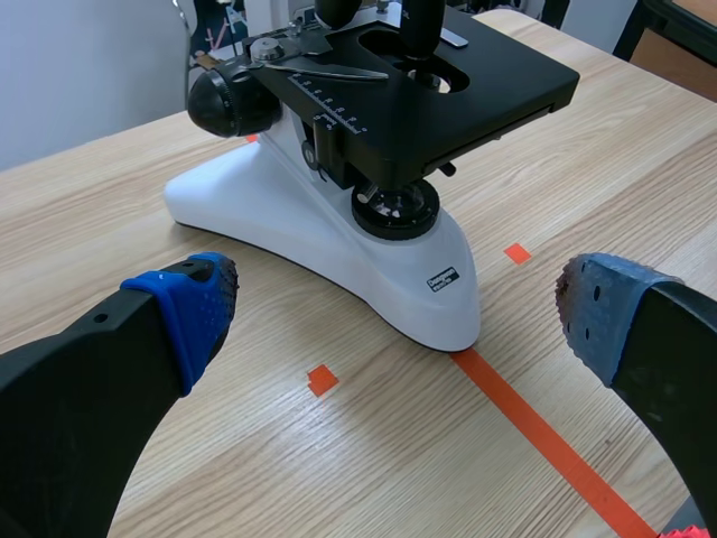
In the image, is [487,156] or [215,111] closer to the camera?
[215,111]

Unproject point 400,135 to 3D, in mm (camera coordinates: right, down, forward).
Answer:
(18, -67, 209)

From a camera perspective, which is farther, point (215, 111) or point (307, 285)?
point (307, 285)

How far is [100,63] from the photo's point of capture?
1174 millimetres

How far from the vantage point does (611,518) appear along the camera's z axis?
27.0 centimetres

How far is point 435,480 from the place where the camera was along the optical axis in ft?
0.92

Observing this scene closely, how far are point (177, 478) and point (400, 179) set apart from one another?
9.11 inches

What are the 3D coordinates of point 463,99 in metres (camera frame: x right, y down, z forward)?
(0.052, -0.092, 0.226)

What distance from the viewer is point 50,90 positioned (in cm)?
104.0

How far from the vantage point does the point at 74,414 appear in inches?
2.73

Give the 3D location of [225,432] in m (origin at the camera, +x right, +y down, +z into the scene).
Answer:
(-0.092, 0.105, 0.297)

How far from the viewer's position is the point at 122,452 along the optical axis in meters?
0.08

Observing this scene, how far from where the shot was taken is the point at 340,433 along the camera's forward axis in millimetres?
299

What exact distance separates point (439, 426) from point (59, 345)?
0.27 metres

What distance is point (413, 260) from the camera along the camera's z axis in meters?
0.31

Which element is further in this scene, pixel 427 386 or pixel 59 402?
pixel 427 386

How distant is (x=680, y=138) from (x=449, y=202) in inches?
12.75

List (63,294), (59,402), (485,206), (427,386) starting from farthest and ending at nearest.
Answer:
(485,206)
(63,294)
(427,386)
(59,402)

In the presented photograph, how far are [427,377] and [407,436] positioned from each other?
1.86 inches

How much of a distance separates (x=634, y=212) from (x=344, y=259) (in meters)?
0.32

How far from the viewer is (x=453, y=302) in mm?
313

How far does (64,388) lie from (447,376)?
0.29 m

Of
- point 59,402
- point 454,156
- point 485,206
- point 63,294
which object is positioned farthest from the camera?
point 485,206
